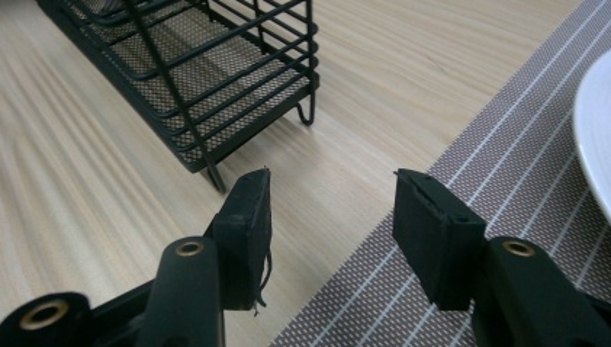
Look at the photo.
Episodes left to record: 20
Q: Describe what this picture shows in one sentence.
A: A black gripper is open above a light wood-grain surface with a black wire basket, a striped grey placemat and part of a white plate.
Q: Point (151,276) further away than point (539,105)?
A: no
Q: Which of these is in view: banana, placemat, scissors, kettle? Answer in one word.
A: Placemat
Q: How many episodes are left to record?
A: There are 20 episodes left to record.
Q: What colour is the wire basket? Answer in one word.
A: Black
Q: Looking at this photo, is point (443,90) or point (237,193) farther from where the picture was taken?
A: point (443,90)
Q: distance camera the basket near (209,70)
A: 21.6 centimetres
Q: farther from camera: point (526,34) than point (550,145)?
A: yes
